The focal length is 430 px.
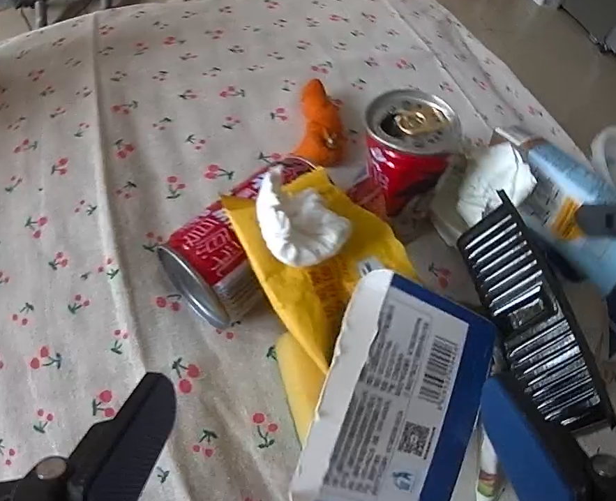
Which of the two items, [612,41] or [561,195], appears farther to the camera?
[612,41]

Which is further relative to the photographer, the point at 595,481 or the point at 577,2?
the point at 577,2

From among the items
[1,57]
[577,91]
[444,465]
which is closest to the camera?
[444,465]

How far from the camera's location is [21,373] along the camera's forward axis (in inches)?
6.95

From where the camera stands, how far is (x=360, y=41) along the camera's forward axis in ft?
1.162

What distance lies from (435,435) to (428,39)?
0.372 metres

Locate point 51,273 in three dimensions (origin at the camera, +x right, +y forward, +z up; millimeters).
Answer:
(-140, 205, -11)

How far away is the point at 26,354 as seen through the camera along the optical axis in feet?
0.596

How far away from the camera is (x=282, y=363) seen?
19.0 centimetres

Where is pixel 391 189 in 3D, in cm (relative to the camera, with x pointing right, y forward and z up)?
(3.9, 20.1, 2.9)

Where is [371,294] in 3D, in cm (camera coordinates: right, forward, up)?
(2.2, 14.9, -1.5)

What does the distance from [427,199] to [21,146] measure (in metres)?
0.262

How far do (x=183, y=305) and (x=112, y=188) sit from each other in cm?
8.6

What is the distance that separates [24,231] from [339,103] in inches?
9.20

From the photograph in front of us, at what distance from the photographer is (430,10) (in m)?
0.423

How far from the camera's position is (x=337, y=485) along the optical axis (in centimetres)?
12.1

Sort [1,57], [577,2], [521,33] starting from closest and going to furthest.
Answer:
[1,57] < [521,33] < [577,2]

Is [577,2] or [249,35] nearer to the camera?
[249,35]

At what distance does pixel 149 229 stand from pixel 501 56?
3.694 ft

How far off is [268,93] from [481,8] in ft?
4.052

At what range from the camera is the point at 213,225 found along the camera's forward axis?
18.6 cm

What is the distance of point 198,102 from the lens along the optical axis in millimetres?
285

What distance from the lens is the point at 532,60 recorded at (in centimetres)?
104.9
